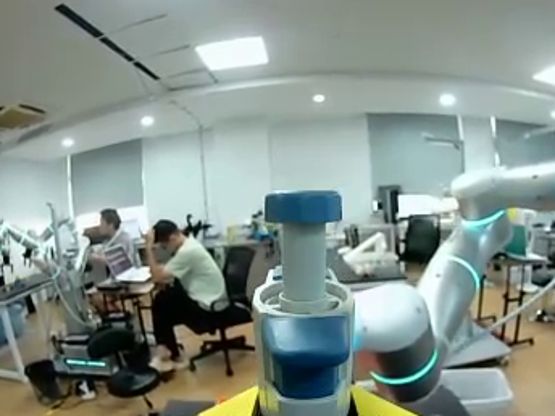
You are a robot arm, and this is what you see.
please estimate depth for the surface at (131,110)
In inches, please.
151.0 in

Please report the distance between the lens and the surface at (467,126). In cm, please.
526.9 cm

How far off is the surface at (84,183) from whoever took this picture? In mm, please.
5546 mm

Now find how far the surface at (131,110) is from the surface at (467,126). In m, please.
5.261 m

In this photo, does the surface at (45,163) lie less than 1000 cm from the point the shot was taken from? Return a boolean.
true

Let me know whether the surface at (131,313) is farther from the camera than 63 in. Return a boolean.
true

